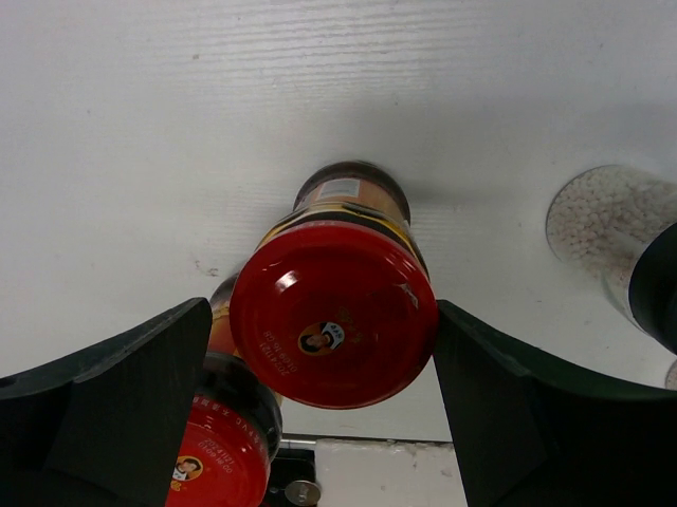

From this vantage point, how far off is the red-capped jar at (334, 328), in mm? Approx. 125 millimetres
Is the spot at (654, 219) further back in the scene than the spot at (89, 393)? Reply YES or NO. YES
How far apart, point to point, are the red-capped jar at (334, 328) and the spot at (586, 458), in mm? Approx. 75 millimetres
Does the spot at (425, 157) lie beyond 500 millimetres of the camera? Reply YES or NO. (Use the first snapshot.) NO
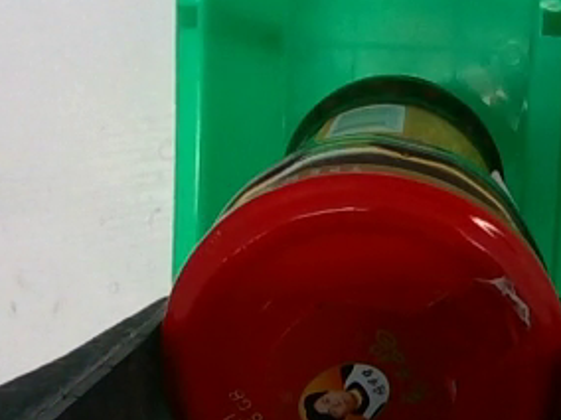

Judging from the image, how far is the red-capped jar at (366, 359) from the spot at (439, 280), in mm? Approx. 17 millimetres
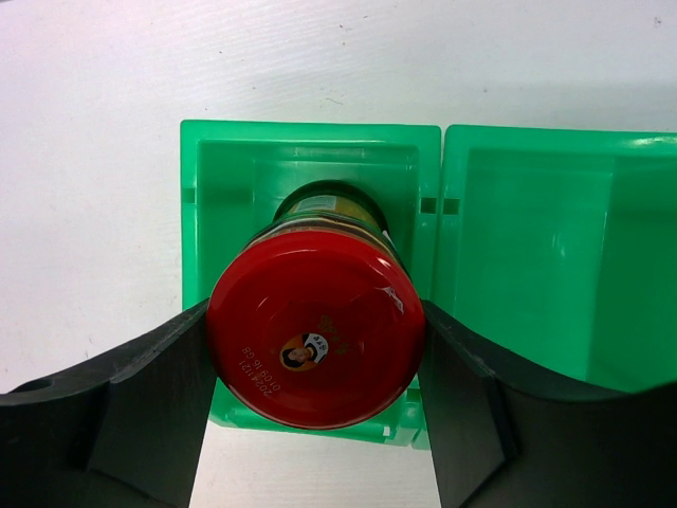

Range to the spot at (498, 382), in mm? Approx. 76 millimetres
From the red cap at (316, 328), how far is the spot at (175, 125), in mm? Approx. 212 millimetres
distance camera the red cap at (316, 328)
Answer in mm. Approx. 118 millimetres
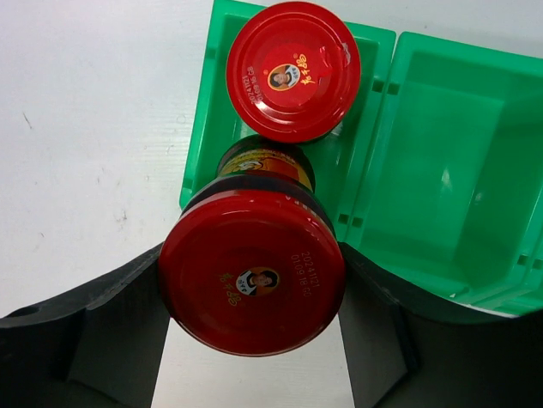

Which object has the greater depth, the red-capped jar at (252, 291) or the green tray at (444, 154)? The green tray
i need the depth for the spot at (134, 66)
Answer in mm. Approx. 307 millimetres
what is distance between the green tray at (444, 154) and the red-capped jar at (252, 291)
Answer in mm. Approx. 245 millimetres
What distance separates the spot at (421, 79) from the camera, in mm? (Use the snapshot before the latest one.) Approx. 249 millimetres
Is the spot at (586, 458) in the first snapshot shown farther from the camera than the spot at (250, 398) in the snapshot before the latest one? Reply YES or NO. NO
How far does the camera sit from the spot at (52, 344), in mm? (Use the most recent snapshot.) Approx. 59 millimetres
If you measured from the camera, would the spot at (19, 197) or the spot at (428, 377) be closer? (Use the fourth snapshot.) The spot at (428, 377)
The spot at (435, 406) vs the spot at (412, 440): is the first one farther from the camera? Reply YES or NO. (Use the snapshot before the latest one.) NO
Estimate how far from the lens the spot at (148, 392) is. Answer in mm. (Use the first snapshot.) Approx. 101 millimetres
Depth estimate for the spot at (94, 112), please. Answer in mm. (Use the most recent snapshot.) Approx. 318 millimetres
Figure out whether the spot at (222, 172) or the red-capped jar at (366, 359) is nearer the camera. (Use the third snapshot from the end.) The red-capped jar at (366, 359)
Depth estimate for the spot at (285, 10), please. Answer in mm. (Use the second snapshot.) Approx. 310 millimetres
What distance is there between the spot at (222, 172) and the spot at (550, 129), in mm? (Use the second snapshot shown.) Approx. 108 millimetres
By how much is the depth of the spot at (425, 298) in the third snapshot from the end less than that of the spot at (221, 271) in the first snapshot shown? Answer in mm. 161 millimetres
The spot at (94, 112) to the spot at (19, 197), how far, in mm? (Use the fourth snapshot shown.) Approx. 123 millimetres
